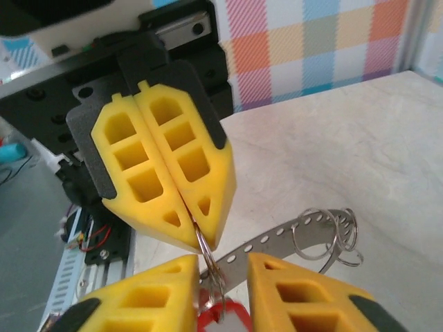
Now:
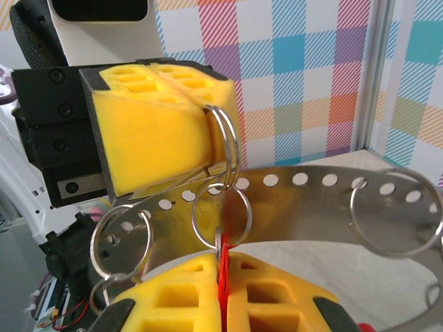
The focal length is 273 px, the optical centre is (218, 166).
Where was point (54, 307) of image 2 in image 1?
[80, 232]
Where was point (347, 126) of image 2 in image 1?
[391, 44]
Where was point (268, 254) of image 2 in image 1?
[289, 185]
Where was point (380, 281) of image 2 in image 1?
[414, 211]
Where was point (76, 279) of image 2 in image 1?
[97, 207]
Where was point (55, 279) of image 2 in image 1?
[79, 208]
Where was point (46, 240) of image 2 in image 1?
[59, 167]
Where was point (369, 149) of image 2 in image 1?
[417, 69]
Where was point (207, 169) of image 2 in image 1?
moved
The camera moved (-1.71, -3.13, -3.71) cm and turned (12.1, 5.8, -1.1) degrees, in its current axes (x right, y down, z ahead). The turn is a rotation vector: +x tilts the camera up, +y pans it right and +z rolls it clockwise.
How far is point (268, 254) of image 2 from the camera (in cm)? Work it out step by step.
Match in image 1: (289, 185)
Lens distortion: small
Without the rotation = (289, 185) rotated by (-12.1, -5.8, 1.1) degrees = (261, 245)
Parallax in y = 245 - 254 = -9 px, too small to triangulate
Depth ≈ 51.3 cm
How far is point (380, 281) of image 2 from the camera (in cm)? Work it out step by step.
Match in image 1: (414, 211)
Lens distortion: small
Without the rotation = (414, 211) rotated by (-12.1, -5.8, 1.1) degrees = (383, 272)
Parallax in y = 272 - 281 = -9 px, too small to triangulate
Depth ≈ 43.9 cm
